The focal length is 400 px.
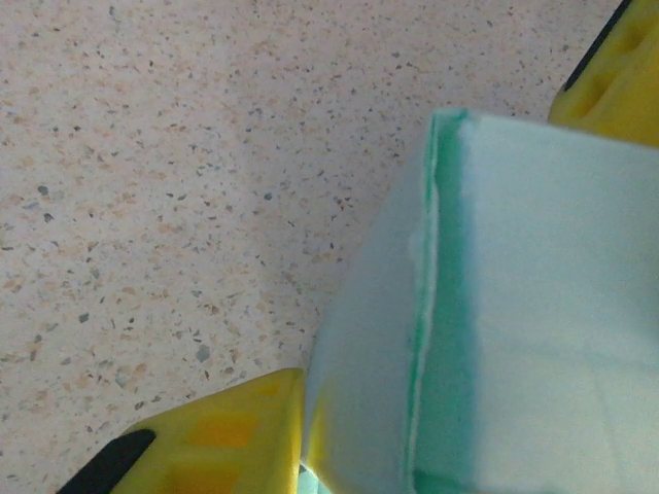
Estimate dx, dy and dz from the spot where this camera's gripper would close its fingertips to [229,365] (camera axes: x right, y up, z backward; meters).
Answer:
(-0.033, -0.003, -0.032)

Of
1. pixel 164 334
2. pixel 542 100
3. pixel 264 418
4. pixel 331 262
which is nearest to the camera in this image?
pixel 264 418

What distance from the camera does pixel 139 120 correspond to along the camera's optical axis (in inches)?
6.39

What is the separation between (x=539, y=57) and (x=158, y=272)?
23.0 centimetres

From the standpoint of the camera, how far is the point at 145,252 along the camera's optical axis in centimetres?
13.8

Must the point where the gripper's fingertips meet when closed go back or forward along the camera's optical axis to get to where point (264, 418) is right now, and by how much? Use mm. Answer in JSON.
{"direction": "back", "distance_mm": 25}

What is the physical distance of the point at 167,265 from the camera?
137 millimetres

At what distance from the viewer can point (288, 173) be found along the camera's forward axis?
162 millimetres

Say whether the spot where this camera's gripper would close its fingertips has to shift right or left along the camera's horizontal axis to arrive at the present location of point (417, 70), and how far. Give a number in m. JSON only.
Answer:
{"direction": "right", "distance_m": 0.044}

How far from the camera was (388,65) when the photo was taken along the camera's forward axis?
0.202m

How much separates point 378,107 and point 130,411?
0.156 metres

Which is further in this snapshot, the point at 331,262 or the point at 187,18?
the point at 187,18

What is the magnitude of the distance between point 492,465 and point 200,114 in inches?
6.36

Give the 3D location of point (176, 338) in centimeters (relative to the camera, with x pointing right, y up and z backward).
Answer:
(-4.8, -2.9, -12.7)

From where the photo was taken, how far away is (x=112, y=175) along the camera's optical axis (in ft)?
0.489

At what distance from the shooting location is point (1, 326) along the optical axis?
0.120 m

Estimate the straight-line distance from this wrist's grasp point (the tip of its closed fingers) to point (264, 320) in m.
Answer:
0.047

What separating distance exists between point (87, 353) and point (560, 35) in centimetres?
29.0

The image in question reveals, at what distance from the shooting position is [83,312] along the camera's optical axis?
12.6cm

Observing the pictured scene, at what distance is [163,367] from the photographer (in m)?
0.122

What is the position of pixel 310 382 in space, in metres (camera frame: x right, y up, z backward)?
(-0.006, -0.040, -0.116)

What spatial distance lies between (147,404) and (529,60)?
24.8cm

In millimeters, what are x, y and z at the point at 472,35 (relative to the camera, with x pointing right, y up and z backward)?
(81, 119, -224)

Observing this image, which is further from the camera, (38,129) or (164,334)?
(38,129)

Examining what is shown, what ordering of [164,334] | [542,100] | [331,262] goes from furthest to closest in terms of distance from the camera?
[542,100]
[331,262]
[164,334]

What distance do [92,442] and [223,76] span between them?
0.150 m

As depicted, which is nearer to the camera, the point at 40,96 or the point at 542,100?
the point at 40,96
